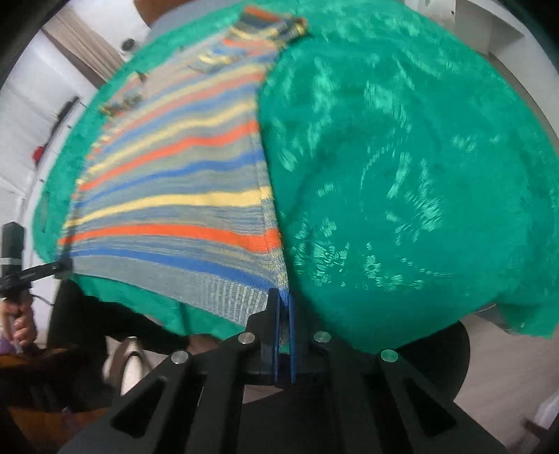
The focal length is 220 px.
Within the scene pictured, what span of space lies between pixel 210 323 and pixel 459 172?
207mm

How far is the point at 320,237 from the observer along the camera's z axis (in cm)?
12.7

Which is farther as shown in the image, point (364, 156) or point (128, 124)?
point (128, 124)

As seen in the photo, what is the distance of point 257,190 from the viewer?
138mm

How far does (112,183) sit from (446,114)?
35.2cm

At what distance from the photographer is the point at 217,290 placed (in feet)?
0.469

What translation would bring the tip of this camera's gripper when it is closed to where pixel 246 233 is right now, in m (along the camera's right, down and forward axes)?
(-0.024, -0.041, 0.008)

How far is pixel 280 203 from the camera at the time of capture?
0.137 m

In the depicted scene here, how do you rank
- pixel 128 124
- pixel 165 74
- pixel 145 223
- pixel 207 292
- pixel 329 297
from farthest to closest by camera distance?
pixel 165 74 > pixel 128 124 > pixel 145 223 > pixel 207 292 > pixel 329 297

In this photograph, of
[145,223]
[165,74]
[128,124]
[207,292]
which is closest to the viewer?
[207,292]

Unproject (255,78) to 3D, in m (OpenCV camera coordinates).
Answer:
(-0.027, -0.164, 0.171)

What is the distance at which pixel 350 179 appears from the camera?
0.417 ft

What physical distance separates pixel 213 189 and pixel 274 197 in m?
0.048

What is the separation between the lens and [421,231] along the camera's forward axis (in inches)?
4.09

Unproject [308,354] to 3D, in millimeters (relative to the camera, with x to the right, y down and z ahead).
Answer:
(10, 42, 71)

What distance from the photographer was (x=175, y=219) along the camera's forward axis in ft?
0.517

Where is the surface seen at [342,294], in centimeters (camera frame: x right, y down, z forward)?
(3.4, 3.1, 11.6)

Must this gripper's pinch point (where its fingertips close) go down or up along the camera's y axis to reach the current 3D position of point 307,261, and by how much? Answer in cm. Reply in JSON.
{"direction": "up", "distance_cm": 2.4}

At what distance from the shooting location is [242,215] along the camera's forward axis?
13.9 centimetres

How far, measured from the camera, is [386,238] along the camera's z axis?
0.111 metres

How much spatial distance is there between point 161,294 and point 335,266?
0.458ft

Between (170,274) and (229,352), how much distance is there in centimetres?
11.1

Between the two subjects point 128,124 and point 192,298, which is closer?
point 192,298

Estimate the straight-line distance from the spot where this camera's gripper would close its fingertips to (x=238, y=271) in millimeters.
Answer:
36

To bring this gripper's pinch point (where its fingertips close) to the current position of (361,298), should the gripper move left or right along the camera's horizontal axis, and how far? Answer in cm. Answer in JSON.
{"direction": "right", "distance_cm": 4.3}

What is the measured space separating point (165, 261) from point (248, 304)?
80mm
